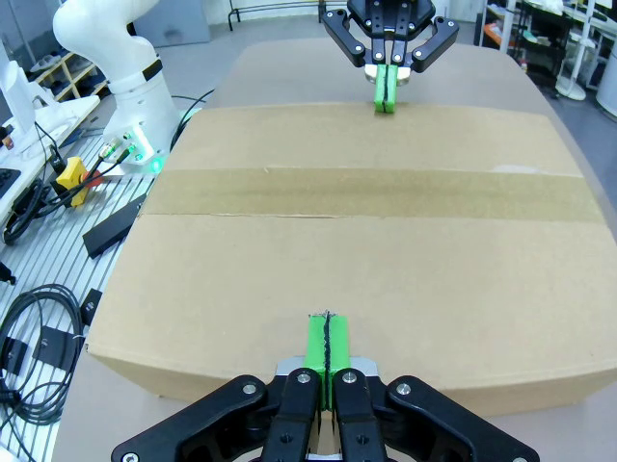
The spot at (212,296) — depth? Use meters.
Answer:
0.186
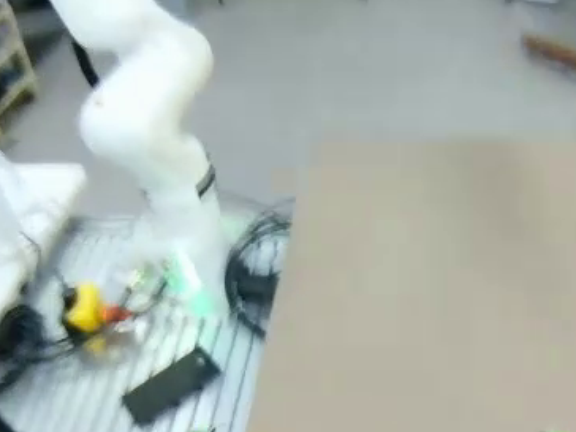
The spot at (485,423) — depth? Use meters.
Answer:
0.565
